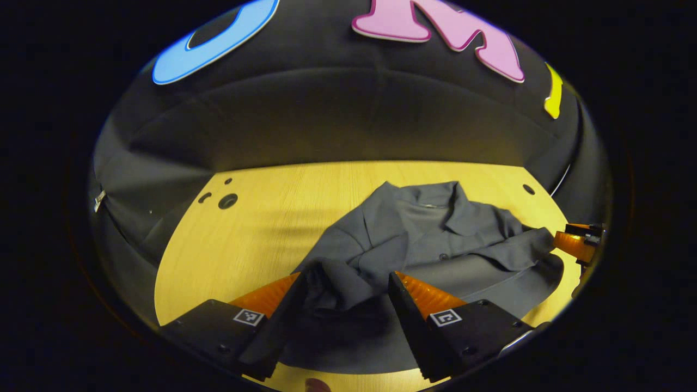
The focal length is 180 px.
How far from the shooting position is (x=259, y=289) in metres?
0.10

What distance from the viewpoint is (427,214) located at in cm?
29.1

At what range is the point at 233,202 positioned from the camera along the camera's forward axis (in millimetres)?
335

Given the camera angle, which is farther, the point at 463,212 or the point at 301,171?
the point at 301,171

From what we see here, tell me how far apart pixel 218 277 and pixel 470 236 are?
0.44 metres

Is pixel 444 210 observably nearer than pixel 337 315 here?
No

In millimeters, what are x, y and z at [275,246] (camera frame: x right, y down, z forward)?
(-116, 85, 258)

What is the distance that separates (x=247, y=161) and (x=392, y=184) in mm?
345

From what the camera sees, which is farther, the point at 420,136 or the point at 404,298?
the point at 420,136

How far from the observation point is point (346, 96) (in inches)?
9.20

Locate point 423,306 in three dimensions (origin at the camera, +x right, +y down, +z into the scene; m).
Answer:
(0.047, 0.073, 0.081)

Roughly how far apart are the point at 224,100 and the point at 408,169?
0.42 meters

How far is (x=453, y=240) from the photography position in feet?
0.81

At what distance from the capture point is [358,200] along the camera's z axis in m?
0.33

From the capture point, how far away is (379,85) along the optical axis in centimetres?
21.2

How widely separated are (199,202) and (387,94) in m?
0.51

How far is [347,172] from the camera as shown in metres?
0.38

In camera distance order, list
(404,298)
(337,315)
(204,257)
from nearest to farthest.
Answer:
(404,298) → (337,315) → (204,257)

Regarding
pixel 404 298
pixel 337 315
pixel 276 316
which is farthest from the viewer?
pixel 337 315

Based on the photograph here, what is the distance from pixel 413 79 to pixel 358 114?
4.82 inches

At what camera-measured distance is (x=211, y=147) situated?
0.962 ft

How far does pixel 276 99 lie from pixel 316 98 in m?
0.07

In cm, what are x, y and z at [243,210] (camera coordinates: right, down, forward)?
(-21.7, 2.3, 31.8)
